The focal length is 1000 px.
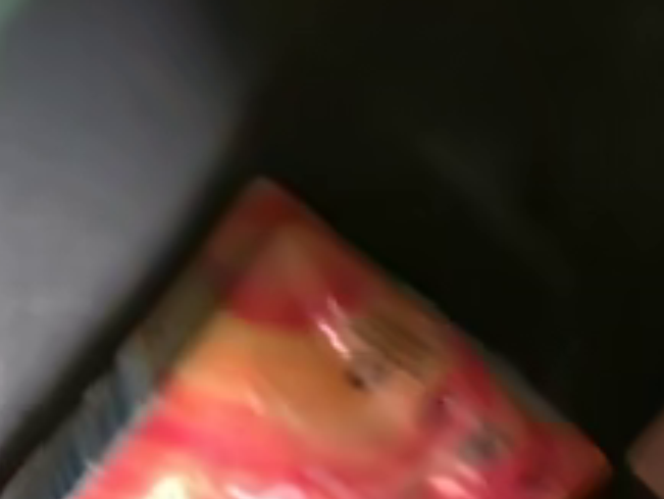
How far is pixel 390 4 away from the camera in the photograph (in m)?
0.13

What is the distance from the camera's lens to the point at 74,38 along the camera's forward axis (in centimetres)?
11.8

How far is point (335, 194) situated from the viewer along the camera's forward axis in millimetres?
136

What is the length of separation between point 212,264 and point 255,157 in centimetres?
1.5

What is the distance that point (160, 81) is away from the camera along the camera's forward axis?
123 millimetres

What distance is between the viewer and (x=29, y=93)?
0.12 metres

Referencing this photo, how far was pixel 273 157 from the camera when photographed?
5.17 inches

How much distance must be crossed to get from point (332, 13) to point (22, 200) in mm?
45

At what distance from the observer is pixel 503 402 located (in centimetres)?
13.5

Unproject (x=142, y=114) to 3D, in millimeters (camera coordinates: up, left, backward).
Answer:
(17, 24, -124)

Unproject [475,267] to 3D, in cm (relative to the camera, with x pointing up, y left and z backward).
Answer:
(-0.3, -1.9, -14.6)

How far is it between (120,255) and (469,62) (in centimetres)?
5.1

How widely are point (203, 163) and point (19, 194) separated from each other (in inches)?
0.95

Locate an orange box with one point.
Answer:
[292,497]

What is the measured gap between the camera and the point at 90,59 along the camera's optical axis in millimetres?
120
